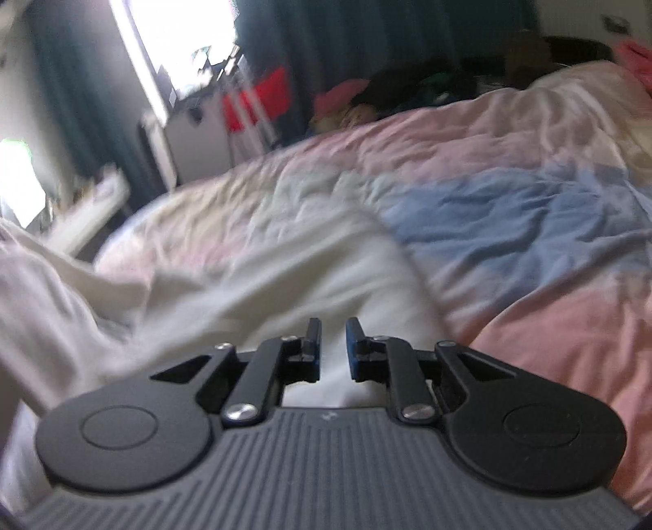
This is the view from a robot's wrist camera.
**How much distance lies between pixel 461,42 and the bedspread located at 509,228, point to point, in meters?**
approx. 1.67 m

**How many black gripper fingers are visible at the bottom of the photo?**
Two.

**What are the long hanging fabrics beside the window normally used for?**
Blocking light and giving privacy.

**Please determine whether the bedspread located at 509,228 is closer to the camera than pixel 160,84.**
yes

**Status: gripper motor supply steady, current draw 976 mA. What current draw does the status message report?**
The status message reports a current draw of 976 mA.

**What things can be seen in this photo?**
A bed with a pastel multicoloured cover, a white cloth, dark blue curtains, a bright window, something red hanging in the background, and a black gripper.

**Camera-to-pixel 98,138 range, in meters?**
approx. 1.49 m

**Quick check: how far is pixel 134,84 from pixel 107,87, in meters?**
approx. 0.24 m

